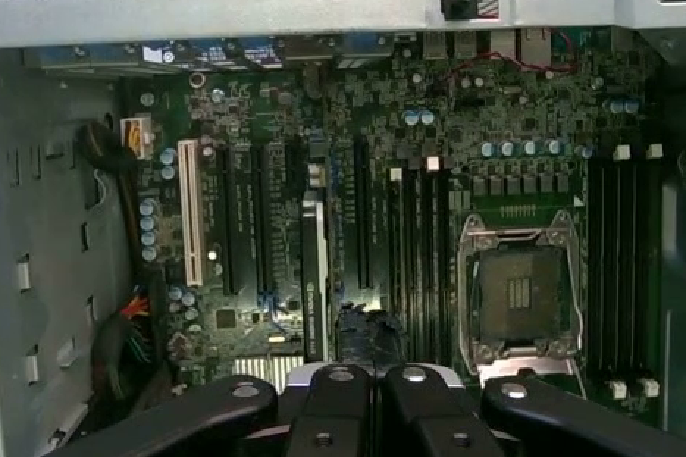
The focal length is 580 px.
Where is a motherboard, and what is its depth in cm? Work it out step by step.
Pixel: (442, 194)
Endpoints: (140, 218), (658, 225)
Size in the image = √((658 - 140)² + (225 - 218)²) = 518 px
True size ≈ 32.2 cm
Depth = focal length · true size / size in the image = 580 · 32.2 / 518 = 36.1 cm
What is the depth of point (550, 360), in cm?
36.2
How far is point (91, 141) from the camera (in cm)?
28.5
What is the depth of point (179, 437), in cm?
8.6
